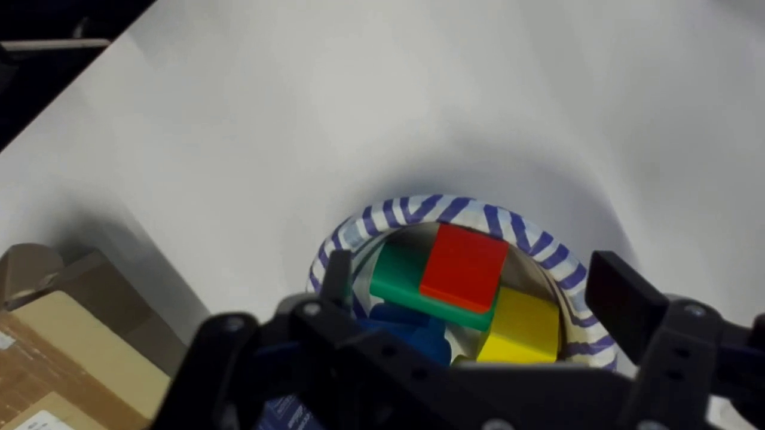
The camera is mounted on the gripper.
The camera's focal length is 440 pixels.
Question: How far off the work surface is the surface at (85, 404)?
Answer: 52 mm

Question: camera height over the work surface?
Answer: 206 mm

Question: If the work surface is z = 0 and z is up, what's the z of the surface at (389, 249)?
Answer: 19 mm

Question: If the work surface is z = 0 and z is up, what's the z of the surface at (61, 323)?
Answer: 55 mm

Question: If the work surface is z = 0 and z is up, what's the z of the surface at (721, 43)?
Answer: 0 mm

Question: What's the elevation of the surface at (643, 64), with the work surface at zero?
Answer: 0 mm

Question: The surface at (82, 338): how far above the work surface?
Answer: 53 mm

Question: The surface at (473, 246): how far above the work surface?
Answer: 33 mm

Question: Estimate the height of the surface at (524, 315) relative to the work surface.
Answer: 28 mm

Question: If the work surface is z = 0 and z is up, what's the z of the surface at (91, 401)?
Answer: 51 mm

